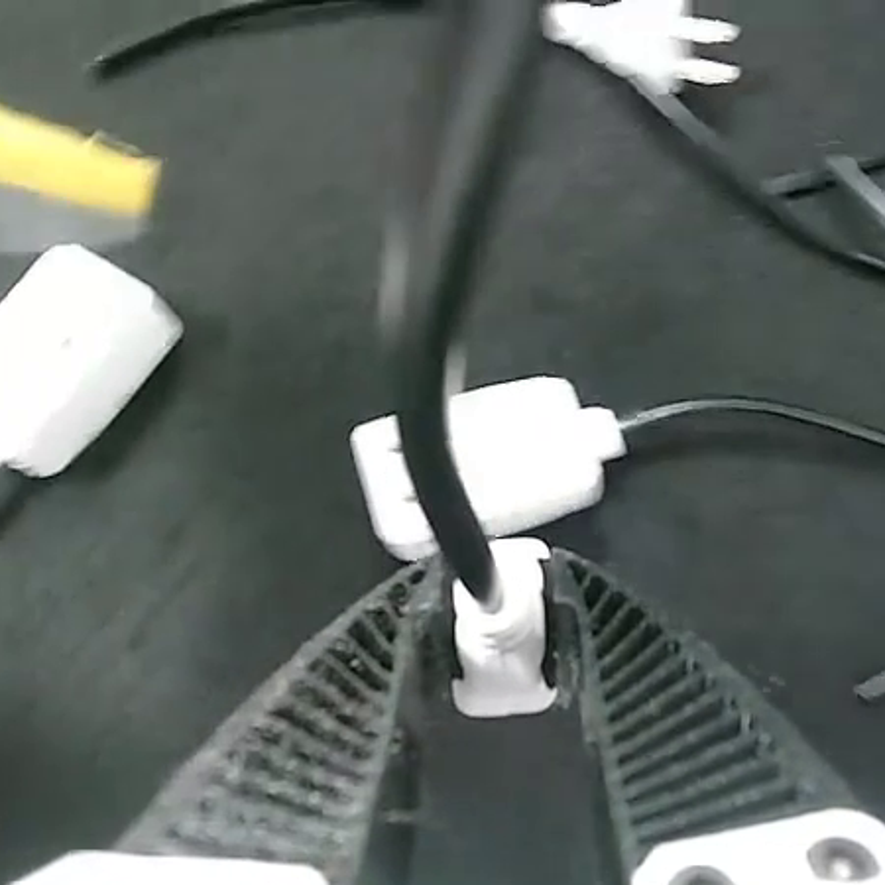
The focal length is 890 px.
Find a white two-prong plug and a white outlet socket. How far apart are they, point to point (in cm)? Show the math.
White two-prong plug: at (498, 646), depth ≈ 12.3 cm
White outlet socket: at (486, 463), depth ≈ 19.3 cm
Difference across the image ≈ 2.6 cm
Depth difference = 19.3 - 12.3 = 7.0 cm
Total distance = √(difference across the image² + depth difference²) = √(2.6² + 7.0²) = 7.5 cm
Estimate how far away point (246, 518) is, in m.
0.210
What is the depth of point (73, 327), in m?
0.201
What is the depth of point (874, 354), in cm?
22.1
